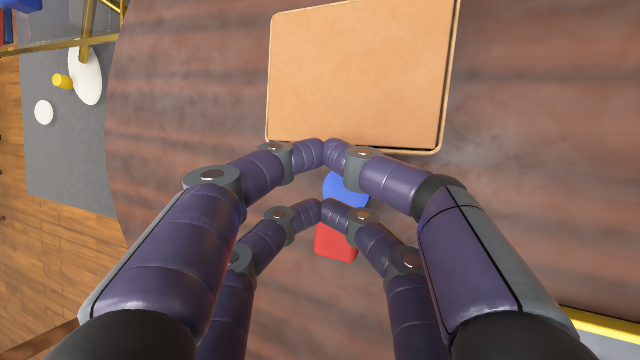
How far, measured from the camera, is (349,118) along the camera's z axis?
0.712 feet

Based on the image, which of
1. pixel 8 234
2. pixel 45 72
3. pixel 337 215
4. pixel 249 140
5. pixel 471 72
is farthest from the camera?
pixel 8 234

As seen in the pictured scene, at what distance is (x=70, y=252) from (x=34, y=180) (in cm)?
75.8

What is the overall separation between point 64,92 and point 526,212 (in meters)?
2.792

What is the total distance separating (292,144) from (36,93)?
307.3cm

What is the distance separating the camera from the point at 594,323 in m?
0.192

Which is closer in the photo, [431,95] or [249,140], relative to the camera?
[431,95]

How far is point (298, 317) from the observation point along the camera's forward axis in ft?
1.082

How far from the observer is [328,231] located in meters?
0.248

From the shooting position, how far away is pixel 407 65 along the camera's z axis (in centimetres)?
19.5

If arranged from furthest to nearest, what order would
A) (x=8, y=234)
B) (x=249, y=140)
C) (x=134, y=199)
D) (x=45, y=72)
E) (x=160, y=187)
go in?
(x=8, y=234), (x=45, y=72), (x=134, y=199), (x=160, y=187), (x=249, y=140)

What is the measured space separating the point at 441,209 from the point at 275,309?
34.7 cm

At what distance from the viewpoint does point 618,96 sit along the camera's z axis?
0.197 m

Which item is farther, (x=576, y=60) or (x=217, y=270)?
(x=576, y=60)

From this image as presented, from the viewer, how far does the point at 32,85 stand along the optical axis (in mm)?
1929

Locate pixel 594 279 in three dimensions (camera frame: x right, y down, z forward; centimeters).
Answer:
(25.8, 9.3, 21.2)

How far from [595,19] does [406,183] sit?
0.273 metres

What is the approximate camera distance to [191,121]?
373 mm

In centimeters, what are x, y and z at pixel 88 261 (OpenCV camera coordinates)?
(-191.5, 67.4, 186.6)

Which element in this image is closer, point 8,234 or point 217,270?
point 217,270

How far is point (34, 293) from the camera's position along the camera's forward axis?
2.248 meters

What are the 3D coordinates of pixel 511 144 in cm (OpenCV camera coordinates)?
(19.1, -3.5, 22.5)

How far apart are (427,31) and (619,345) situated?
326 millimetres
